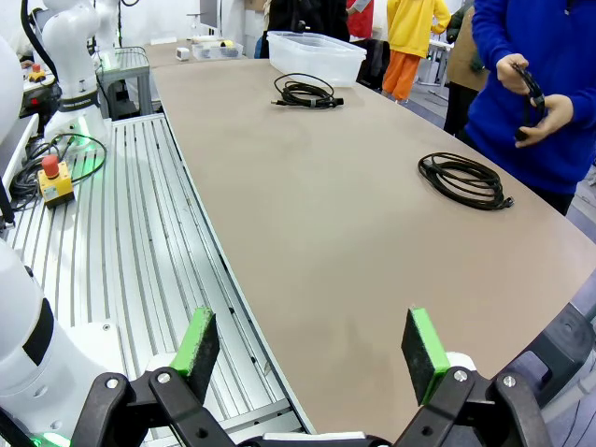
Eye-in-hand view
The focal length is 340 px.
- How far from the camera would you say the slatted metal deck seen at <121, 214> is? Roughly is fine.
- It's 61 centimeters away.
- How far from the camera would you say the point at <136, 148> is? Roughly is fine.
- It's 84 centimeters away.
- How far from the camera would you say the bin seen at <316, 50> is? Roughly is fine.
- It's 80 centimeters away.
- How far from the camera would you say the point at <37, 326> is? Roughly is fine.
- It's 19 centimeters away.
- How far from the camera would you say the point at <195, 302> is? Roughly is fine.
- It's 46 centimeters away.
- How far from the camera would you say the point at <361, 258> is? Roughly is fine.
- It's 37 centimeters away.
